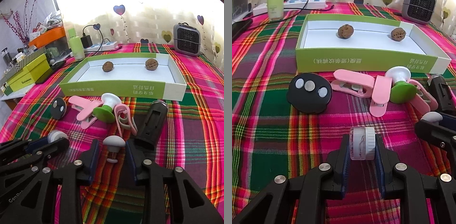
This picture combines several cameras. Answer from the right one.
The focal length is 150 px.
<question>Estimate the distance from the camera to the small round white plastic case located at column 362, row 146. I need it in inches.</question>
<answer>Approximately 4.1in.</answer>
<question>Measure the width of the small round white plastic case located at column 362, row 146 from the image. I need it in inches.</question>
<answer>Approximately 0.8in.</answer>
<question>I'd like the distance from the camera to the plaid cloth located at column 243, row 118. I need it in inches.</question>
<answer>Approximately 4.7in.</answer>
